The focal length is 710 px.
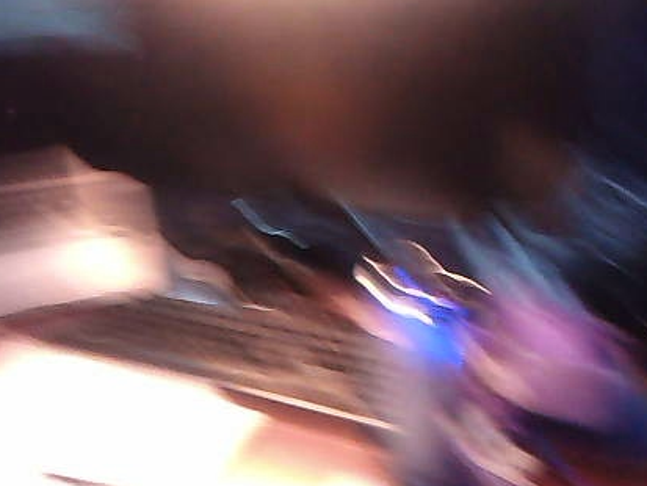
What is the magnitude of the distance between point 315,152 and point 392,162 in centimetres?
10.0

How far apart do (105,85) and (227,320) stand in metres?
0.339

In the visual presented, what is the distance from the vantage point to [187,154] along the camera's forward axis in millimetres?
948

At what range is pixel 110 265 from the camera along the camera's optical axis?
0.948m

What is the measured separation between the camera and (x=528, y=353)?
0.697m

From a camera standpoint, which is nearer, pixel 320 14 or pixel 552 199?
pixel 320 14

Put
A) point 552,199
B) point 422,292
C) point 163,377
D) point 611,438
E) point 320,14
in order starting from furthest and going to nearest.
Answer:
1. point 552,199
2. point 320,14
3. point 163,377
4. point 611,438
5. point 422,292

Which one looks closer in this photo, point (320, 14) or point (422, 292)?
point (422, 292)

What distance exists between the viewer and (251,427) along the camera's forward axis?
2.293 feet

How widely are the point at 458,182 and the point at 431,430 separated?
407mm

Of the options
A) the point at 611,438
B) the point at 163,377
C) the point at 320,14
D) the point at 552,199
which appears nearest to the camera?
the point at 611,438

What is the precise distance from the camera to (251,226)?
0.992 m

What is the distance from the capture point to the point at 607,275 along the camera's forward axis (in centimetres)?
88.3

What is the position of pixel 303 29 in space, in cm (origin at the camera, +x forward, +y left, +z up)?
(85.6, 2.4, 25.5)

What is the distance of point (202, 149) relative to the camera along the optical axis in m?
0.944

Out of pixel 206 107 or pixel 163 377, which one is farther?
pixel 206 107

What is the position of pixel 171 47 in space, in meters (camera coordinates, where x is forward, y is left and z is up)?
(0.886, 0.188, 0.241)

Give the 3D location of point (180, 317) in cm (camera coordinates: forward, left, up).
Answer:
(85.1, 17.2, -9.0)

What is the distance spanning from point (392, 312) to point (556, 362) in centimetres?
20.3

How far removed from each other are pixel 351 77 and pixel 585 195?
346mm

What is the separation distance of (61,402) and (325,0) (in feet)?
1.749

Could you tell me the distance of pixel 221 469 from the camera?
646 millimetres

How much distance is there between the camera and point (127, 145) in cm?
93.8
